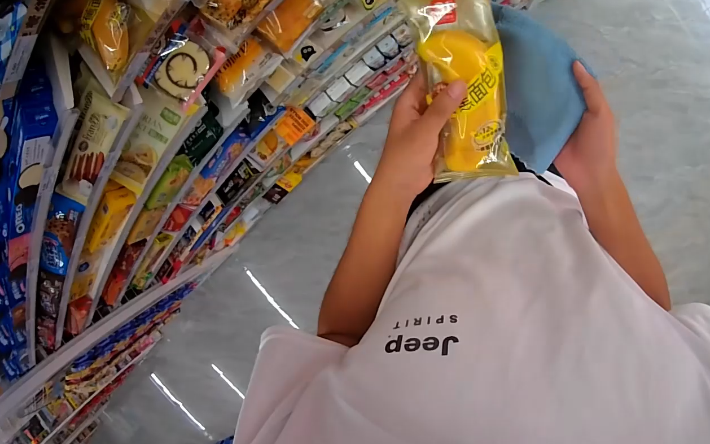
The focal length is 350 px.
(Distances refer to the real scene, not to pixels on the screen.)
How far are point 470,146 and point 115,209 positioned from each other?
26.15 inches

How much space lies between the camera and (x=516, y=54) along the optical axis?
0.306 metres

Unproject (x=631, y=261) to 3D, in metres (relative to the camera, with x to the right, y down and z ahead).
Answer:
(0.316, 0.044, 0.305)

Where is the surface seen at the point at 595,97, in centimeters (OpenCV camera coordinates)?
(23.1, -12.9, 26.6)

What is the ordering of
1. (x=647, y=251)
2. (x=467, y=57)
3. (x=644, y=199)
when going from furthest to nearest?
1. (x=644, y=199)
2. (x=647, y=251)
3. (x=467, y=57)

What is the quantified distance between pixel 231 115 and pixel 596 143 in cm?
67.3

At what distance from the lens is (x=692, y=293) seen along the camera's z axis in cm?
105.5

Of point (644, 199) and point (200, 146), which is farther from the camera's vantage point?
point (644, 199)

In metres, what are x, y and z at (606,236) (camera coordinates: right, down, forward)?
(0.279, 0.015, 0.314)

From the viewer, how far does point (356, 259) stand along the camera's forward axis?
1.278 feet

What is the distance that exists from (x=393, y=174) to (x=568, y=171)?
0.194 metres

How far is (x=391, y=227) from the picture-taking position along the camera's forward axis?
0.364m

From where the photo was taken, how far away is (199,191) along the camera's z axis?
90.7cm

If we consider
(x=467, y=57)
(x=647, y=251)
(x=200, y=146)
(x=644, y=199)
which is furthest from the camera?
(x=644, y=199)

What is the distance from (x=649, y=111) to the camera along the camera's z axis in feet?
3.362

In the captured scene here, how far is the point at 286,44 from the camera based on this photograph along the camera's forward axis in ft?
1.764

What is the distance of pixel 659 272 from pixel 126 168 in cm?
86.6

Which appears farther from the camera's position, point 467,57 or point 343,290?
point 343,290

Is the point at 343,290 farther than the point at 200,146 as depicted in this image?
No

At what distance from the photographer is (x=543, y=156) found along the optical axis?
1.101 feet

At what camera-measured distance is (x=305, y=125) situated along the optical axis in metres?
0.976

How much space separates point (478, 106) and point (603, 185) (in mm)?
165

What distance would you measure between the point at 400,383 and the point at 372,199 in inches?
7.75
